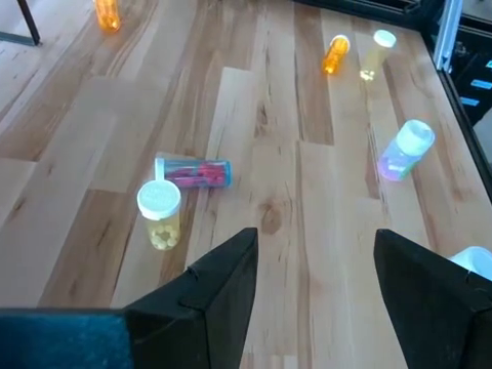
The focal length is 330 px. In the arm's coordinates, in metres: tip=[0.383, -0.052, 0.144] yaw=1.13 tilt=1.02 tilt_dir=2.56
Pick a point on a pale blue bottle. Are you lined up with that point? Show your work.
Pale blue bottle: pixel (411, 142)
Spot straight below the gripper: (256, 350)
Gap right in the picture ≈ 0.129 m
Gap up in the picture ≈ 0.177 m
Picture right, in the arm's axes = (cos(yaw), sin(yaw)) = (cos(1.13), sin(1.13)) = (0.427, 0.904)
Picture up, in the arm's axes = (-sin(yaw), cos(yaw)) = (-0.904, 0.427)
Move = gap right × picture right + gap up × picture up = 0.129 × (0.427, 0.904) + 0.177 × (-0.904, 0.427) = (-0.105, 0.192) m
Goal = tip + move = (0.383, -0.052) + (-0.105, 0.192) = (0.278, 0.140) m
Length of the move = √((-0.105)² + 0.192²) = 0.219 m
Lined up (within 0.02 m)? 0.219 ≥ 0.02, so no
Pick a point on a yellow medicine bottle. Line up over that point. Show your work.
Yellow medicine bottle: pixel (338, 49)
Spot straight below the gripper: (256, 350)
Gap right in the picture ≈ 0.080 m
Gap up in the picture ≈ 0.367 m
Picture right, in the arm's axes = (cos(yaw), sin(yaw)) = (cos(1.13), sin(1.13)) = (0.427, 0.904)
Picture up, in the arm's axes = (-sin(yaw), cos(yaw)) = (-0.904, 0.427)
Move = gap right × picture right + gap up × picture up = 0.080 × (0.427, 0.904) + 0.367 × (-0.904, 0.427) = (-0.298, 0.229) m
Goal = tip + move = (0.383, -0.052) + (-0.298, 0.229) = (0.085, 0.177) m
Length of the move = √((-0.298)² + 0.229²) = 0.376 m
Lined up before moving (within 0.02 m)? 0.376 ≥ 0.02, so no
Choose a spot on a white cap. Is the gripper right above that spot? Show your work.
White cap: pixel (159, 194)
Spot straight below the gripper: (256, 350)
Gap right in the picture ≈ -0.079 m
Gap up in the picture ≈ 0.077 m
Picture right, in the arm's axes = (cos(yaw), sin(yaw)) = (cos(1.13), sin(1.13)) = (0.427, 0.904)
Picture up, in the arm's axes = (-sin(yaw), cos(yaw)) = (-0.904, 0.427)
Move = gap right × picture right + gap up × picture up = -0.079 × (0.427, 0.904) + 0.077 × (-0.904, 0.427) = (-0.103, -0.039) m
Goal = tip + move = (0.383, -0.052) + (-0.103, -0.039) = (0.280, -0.091) m
Length of the move = √((-0.103)² + (-0.039)²) = 0.110 m
Lined up (within 0.02 m)? 0.110 ≥ 0.02, so no
